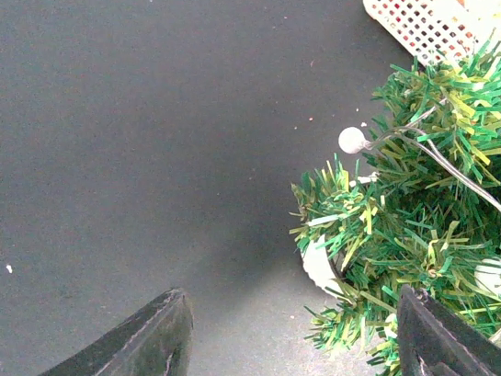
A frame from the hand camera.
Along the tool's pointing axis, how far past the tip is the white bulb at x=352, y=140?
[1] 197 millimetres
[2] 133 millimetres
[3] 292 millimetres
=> 2
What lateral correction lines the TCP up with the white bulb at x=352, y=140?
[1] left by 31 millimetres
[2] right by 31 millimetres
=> 2
